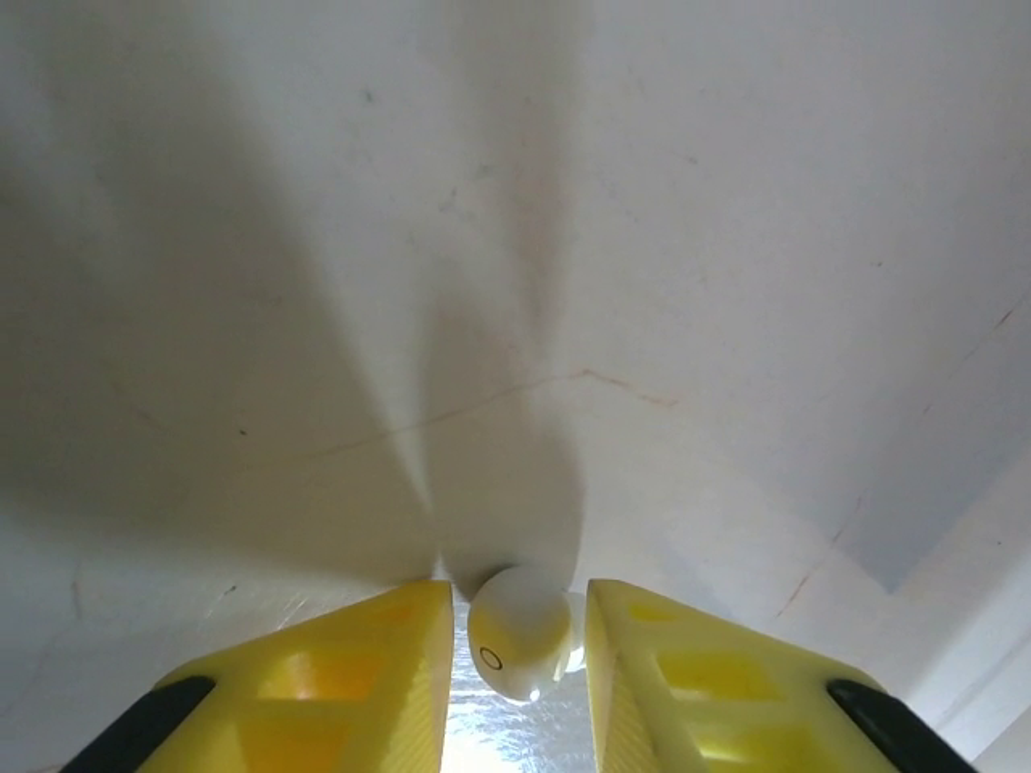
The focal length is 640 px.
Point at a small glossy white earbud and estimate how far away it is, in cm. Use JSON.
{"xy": [524, 620], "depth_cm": 9.2}
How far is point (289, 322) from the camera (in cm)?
6.2
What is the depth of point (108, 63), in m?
0.05
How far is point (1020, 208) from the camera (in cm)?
11.1
